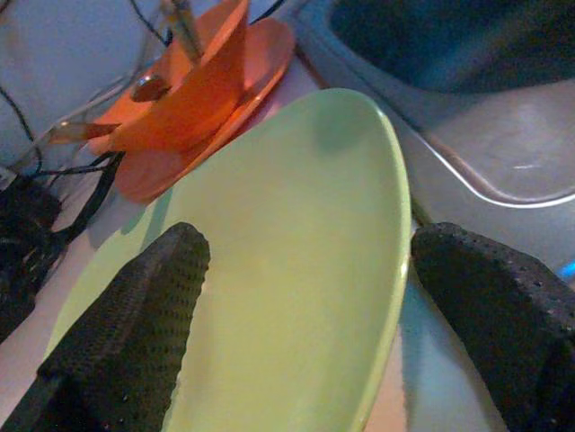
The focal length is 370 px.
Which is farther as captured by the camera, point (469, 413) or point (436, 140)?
point (436, 140)

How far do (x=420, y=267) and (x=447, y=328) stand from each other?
22 millimetres

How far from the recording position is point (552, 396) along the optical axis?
5.7cm

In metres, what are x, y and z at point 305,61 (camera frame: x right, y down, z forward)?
(0.012, -0.130, 0.295)

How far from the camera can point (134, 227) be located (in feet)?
0.778

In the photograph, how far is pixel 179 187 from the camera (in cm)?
23.2

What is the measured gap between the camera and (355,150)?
119 millimetres

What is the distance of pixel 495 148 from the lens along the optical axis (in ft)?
0.395

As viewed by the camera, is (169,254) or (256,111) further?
(256,111)

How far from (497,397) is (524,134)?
85 millimetres

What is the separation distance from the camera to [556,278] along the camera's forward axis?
6.5 centimetres

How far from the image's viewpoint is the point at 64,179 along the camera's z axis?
21.13 inches

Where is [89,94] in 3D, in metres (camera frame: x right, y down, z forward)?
(-0.269, -0.168, 0.481)

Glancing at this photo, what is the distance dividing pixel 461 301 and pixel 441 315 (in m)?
0.023

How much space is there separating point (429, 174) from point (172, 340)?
4.00 inches

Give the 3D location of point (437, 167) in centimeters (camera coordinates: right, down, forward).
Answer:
(5.3, -1.9, 13.1)

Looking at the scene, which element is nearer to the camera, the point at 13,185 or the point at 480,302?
the point at 480,302

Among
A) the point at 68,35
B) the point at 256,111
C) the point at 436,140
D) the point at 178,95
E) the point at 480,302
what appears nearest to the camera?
the point at 480,302

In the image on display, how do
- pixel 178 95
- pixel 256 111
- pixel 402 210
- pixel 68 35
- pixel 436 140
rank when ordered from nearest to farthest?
pixel 402 210 → pixel 436 140 → pixel 178 95 → pixel 256 111 → pixel 68 35

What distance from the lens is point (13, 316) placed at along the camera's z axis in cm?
35.1

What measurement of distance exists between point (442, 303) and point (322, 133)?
7.6 cm

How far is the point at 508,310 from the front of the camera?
0.219 feet

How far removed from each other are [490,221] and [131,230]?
0.209 metres
